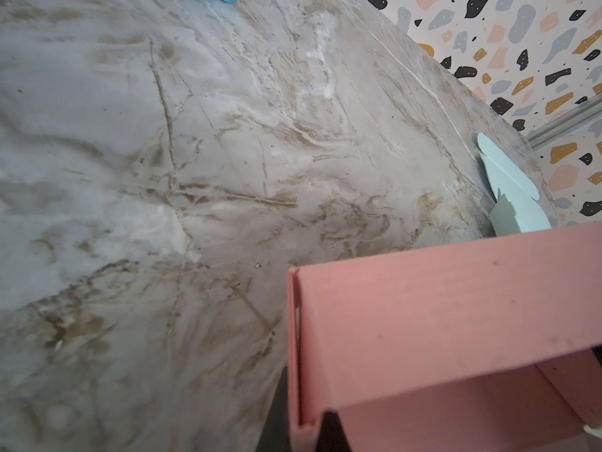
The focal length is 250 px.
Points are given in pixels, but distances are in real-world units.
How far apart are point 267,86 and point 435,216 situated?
0.214m

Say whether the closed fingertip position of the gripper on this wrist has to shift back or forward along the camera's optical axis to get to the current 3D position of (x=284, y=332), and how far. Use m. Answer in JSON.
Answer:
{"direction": "forward", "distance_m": 0.056}

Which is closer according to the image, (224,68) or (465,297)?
(465,297)

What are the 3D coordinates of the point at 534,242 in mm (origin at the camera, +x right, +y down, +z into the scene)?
(81, 5, 88)

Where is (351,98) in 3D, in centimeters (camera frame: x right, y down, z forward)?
(5.4, -12.7, 27.8)

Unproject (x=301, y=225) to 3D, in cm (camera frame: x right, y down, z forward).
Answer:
(0.0, 0.1, 18.2)

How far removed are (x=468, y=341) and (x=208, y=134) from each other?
0.560ft

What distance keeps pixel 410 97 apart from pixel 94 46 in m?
0.349

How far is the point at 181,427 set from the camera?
0.357 feet

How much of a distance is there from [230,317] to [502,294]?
0.390 feet

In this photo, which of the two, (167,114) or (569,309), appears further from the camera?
(167,114)

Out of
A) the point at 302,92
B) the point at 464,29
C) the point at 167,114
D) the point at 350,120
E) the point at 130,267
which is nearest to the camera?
the point at 130,267

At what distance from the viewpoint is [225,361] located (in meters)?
0.127

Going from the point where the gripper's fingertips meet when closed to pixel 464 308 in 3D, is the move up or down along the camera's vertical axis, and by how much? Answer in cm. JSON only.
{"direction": "up", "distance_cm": 3.3}

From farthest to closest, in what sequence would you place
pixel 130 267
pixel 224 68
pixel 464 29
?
pixel 464 29 → pixel 224 68 → pixel 130 267

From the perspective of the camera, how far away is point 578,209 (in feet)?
1.930

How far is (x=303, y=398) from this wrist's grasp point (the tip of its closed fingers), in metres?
0.026

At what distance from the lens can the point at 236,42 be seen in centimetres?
21.5

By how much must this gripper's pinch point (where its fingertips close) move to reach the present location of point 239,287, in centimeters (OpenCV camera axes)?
(-3.4, -2.2, 5.2)

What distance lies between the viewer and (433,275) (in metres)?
0.079

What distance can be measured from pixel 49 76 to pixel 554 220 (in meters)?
0.767

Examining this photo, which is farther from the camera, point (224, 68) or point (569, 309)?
point (224, 68)

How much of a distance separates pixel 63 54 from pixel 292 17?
213 mm

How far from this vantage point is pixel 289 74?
236 millimetres

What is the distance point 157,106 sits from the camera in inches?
6.23

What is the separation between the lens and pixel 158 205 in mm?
138

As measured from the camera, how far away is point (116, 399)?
0.334 feet
